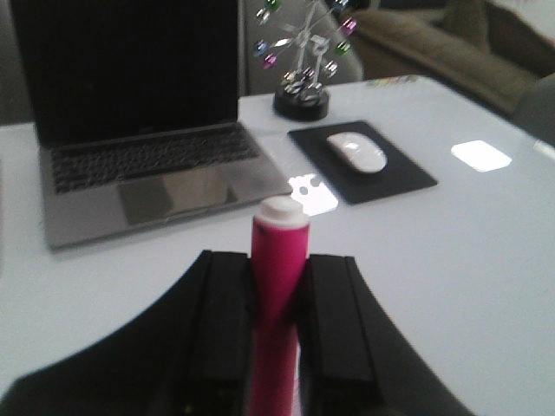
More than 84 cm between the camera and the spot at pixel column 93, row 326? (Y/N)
N

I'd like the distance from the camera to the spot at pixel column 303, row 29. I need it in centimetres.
Looks like 71.8 cm.

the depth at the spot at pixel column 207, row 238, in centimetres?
Maybe 50.2 cm.

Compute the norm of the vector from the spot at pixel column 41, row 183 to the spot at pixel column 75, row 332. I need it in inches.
My estimate is 9.1 in.

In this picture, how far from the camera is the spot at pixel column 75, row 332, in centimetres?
Its depth is about 38.8 cm.

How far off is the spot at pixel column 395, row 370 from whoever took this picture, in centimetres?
Maybe 7.5 cm.

